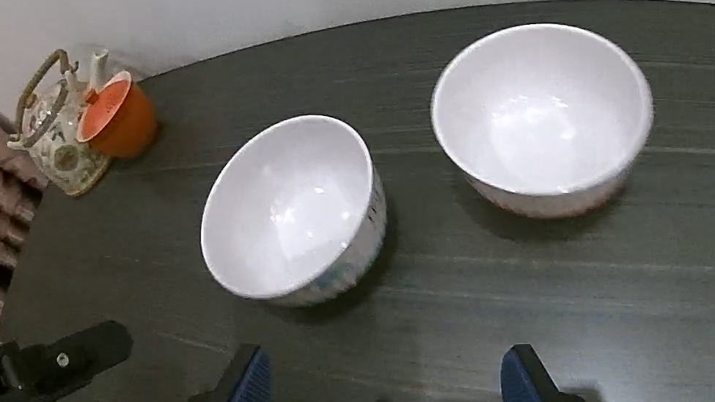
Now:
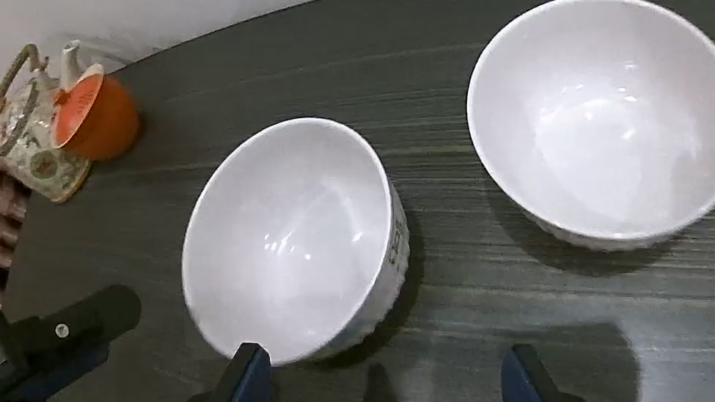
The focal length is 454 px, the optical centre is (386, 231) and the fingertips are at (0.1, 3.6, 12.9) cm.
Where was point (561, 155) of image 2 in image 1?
[509, 148]
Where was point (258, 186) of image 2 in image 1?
[265, 171]
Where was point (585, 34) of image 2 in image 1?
[529, 55]
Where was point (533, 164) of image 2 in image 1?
[486, 154]
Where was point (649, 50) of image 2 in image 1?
[579, 66]
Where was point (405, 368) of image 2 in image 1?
[382, 321]
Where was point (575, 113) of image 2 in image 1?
[521, 117]
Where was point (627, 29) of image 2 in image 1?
[561, 50]
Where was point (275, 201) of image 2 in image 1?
[279, 184]
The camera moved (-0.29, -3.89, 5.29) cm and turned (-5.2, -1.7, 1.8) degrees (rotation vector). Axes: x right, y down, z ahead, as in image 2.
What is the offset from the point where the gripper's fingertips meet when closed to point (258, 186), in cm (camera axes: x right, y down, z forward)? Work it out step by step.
In image 1: (265, 171)
Lens distortion: small
Corrected for the turn = (265, 171) rotated by (5.2, 1.7, -1.8) degrees = (275, 133)
Shift in y = 133 - 186 = -53 px
Pixels from centre = 133 - 231 = -98 px
Depth = (focal length * move down - pixels from centre * move ahead) / shift = (454 * (-3.89) - (-98) * 5.29) / (-53) = (-1766.06 - (-518.42)) / (-53) = -1247.64 / (-53) = 23.5 cm
Right of the camera: about -6.9 cm
Down from the camera: about -2.4 cm
Offset = (right, down, depth) - fingertips = (-6.9, -2.4, 23.5) - (0.1, 3.6, 12.9) = (-7.0, -6.0, 10.6) cm
Between the fingers? no
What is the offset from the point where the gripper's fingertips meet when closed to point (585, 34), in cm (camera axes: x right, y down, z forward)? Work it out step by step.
In image 1: (529, 55)
Lens distortion: too large to triangulate
Estimated depth: about 18.5 cm
Right of the camera: about 9.4 cm
Down from the camera: about -9.3 cm
Offset = (right, down, depth) - fingertips = (9.4, -9.3, 18.5) - (0.1, 3.6, 12.9) = (9.3, -12.9, 5.6) cm
Between the fingers? no
